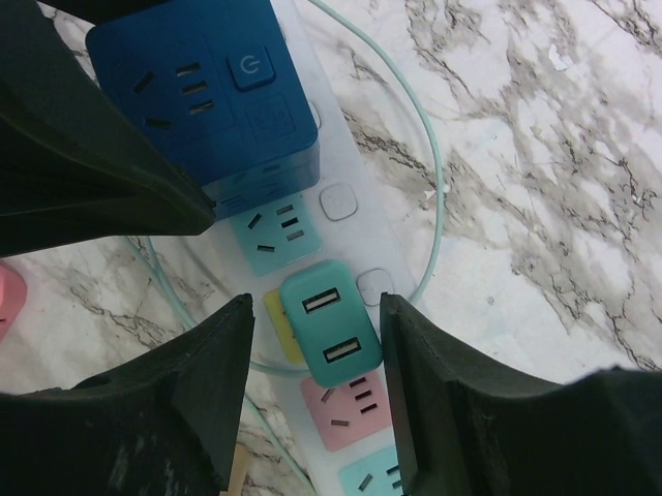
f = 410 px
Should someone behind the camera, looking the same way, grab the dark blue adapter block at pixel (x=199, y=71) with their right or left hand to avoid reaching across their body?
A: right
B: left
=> B: left
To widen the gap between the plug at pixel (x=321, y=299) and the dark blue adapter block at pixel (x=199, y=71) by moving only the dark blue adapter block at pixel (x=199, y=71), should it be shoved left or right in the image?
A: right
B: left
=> B: left
